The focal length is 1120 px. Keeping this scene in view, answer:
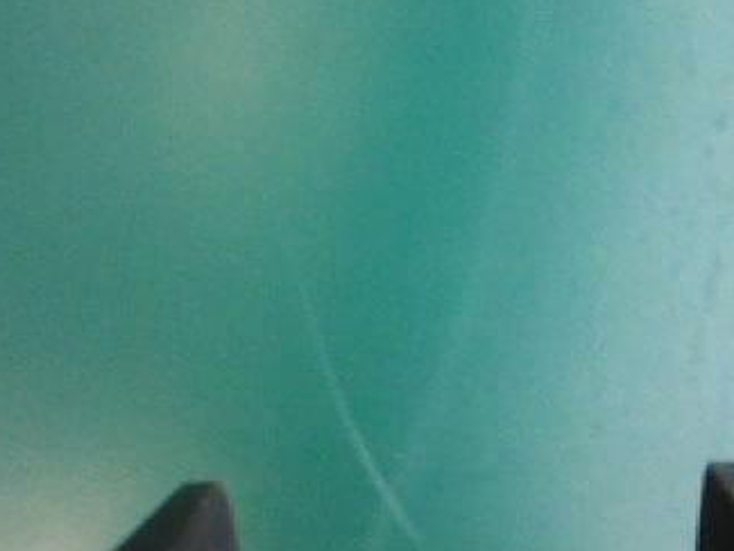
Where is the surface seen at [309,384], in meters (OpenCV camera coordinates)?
(-0.017, 0.032, 0.328)

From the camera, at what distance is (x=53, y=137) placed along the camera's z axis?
0.37 meters

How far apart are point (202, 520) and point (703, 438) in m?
0.23

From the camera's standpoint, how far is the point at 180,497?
0.373ft

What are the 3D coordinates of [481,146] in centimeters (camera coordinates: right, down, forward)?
(3.6, -4.1, 34.8)

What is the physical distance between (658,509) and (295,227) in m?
0.14

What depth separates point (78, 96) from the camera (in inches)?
14.65

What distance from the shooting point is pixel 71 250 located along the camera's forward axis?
352 mm

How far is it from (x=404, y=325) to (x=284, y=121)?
80 millimetres

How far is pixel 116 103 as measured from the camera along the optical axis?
370mm

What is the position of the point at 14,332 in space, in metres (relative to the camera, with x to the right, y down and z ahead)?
(-0.104, 0.017, 0.345)

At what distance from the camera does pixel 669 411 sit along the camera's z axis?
312 mm

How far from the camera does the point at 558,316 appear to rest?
1.068 feet

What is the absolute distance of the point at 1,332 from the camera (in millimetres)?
345

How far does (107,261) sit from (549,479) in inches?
5.84

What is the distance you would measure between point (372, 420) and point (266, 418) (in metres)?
0.03

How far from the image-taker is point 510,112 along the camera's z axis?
351 millimetres

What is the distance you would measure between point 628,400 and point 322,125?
0.422 feet
